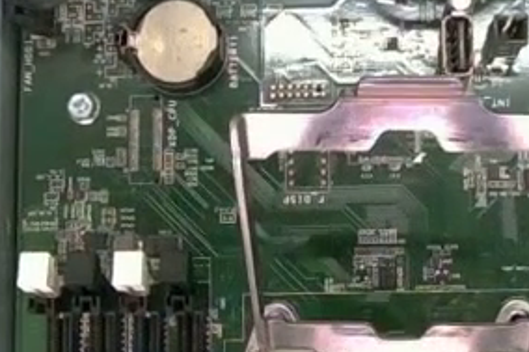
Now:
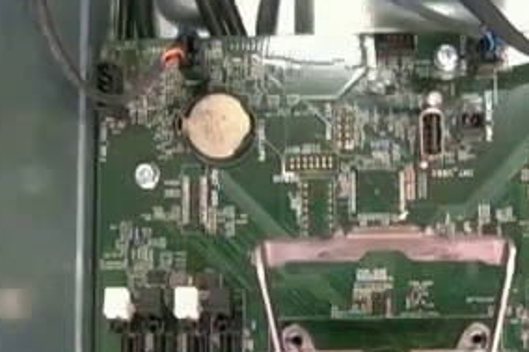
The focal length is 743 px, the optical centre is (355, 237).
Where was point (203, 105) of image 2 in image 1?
[157, 14]
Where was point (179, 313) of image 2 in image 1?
[119, 285]
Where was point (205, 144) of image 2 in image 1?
[158, 65]
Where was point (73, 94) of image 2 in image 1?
out of view
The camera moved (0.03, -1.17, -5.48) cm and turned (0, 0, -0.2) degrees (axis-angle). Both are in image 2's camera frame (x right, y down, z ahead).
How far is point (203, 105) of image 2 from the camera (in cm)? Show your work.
In image 1: (157, 14)
Lens distortion: small
Without the rotation = (157, 14) rotated by (0, 0, 0.2) degrees = (158, 13)
Parallax in y = 13 - 105 = -92 px
Pixels from centre = 13 - 237 = -224 px
Depth = (focal length * move down - pixels from centre * move ahead) / parallax = (743 * (-1.17) - (-224) * (-5.48)) / (-92) = (-869.31 - 1227.52) / (-92) = -2096.83 / (-92) = 22.8 cm
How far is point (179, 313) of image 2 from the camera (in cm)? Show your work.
In image 1: (119, 285)
Lens distortion: small
Without the rotation = (119, 285) rotated by (0, 0, 0.2) degrees = (119, 284)
Parallax in x = 119 - 179 = -60 px
Pixels from centre = 119 - 355 = -236 px
Depth = (focal length * move right - pixels from centre * move ahead) / parallax = (743 * 0.03 - (-236) * (-5.48)) / (-60) = (22.29 - 1293.28) / (-60) = -1270.99 / (-60) = 21.2 cm
